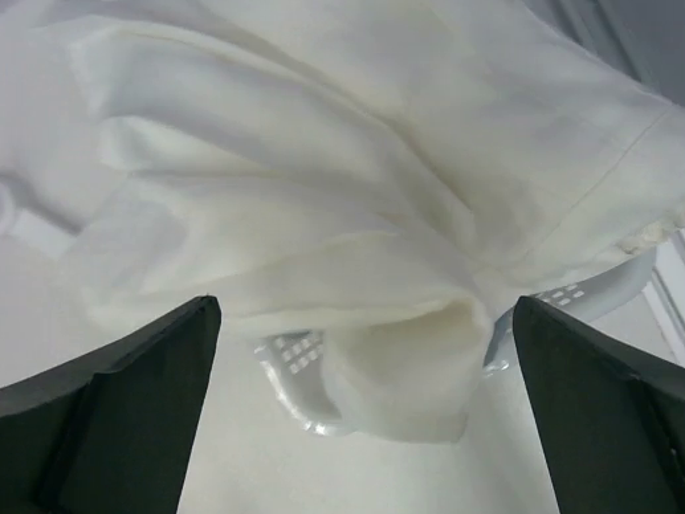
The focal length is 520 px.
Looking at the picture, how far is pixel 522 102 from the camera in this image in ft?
0.759

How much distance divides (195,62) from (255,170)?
0.063m

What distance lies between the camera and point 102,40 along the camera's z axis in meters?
0.278

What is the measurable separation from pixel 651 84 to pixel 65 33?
0.425 m

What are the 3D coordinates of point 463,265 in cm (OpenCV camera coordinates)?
(5.4, 0.4, 22.9)

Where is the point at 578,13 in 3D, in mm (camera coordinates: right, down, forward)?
(193, -200, 406)

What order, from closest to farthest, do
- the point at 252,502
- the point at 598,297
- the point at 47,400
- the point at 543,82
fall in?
the point at 47,400, the point at 543,82, the point at 598,297, the point at 252,502

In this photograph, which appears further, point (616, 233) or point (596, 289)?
point (596, 289)

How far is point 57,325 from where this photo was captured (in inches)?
20.36

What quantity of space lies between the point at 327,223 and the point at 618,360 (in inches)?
5.96

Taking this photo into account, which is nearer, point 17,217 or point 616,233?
point 616,233

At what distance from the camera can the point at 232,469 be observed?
487mm

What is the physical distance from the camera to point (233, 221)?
0.783ft

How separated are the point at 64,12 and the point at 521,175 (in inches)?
10.15

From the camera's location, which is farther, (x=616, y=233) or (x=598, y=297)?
(x=598, y=297)

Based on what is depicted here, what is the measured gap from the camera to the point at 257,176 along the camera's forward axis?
244 millimetres

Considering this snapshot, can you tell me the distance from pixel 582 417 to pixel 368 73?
0.186 m

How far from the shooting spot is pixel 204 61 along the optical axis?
0.254m

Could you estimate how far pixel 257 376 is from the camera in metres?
0.476

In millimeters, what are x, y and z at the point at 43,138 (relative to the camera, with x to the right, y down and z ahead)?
(-288, -115, 509)

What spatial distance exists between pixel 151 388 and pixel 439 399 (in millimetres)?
164

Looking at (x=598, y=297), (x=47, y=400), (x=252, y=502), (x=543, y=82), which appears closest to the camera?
(x=47, y=400)

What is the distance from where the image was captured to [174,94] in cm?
25.8
